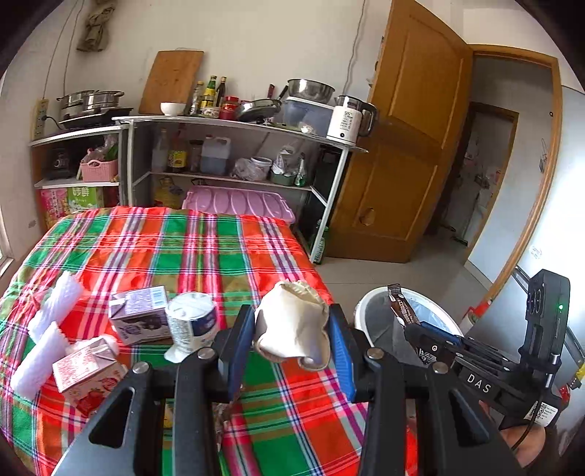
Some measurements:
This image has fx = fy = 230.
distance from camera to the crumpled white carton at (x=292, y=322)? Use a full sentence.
Measured from the camera, the crumpled white carton at (x=292, y=322) is 9.5 cm away.
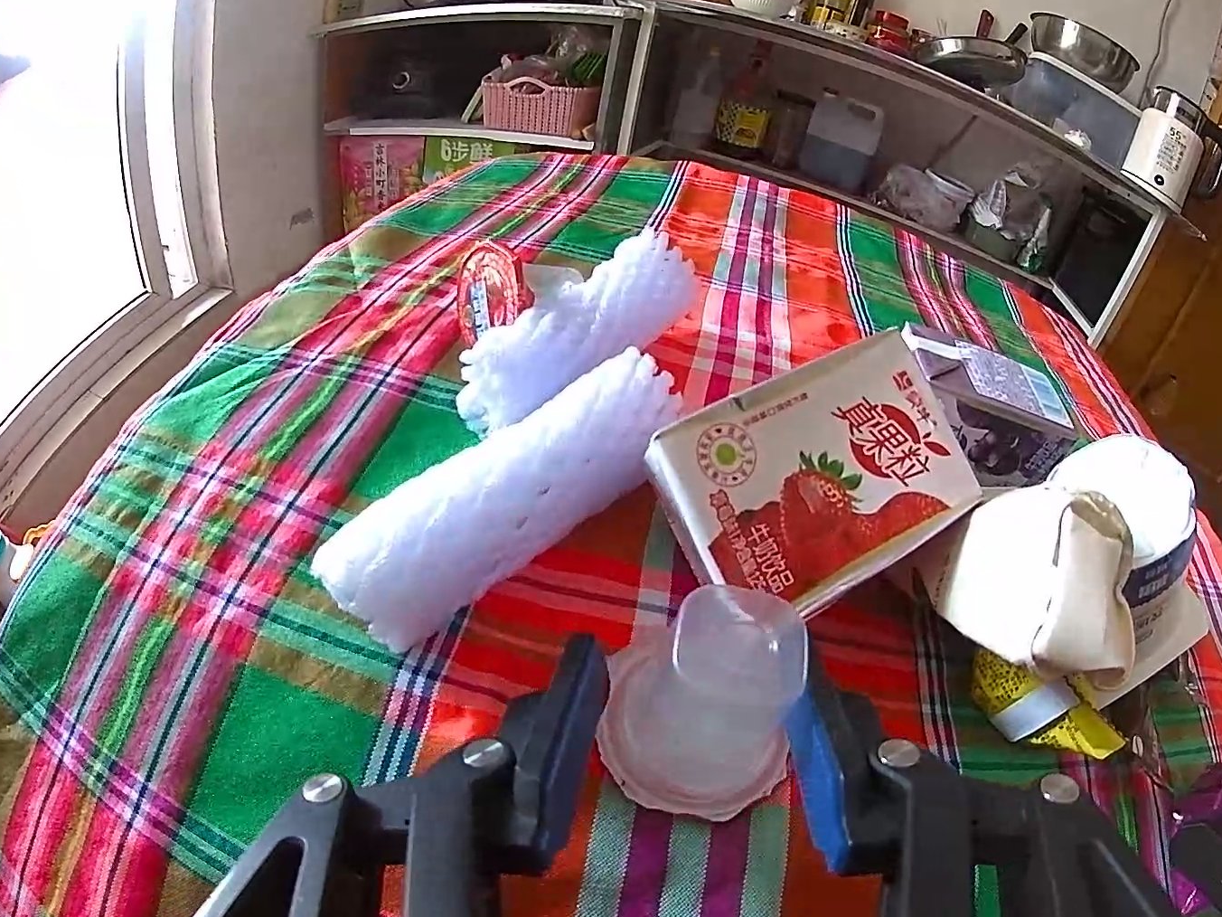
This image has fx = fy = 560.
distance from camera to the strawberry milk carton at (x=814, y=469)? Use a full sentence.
Measured from the camera, the strawberry milk carton at (x=814, y=469) is 12.4 cm away.
